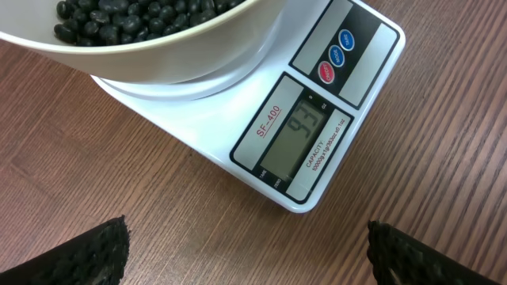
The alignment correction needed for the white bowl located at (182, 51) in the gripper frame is 3cm left and 6cm up.
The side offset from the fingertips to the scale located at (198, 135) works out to 3cm left.
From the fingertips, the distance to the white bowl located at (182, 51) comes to 7cm.
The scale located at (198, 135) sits 16cm from the camera.
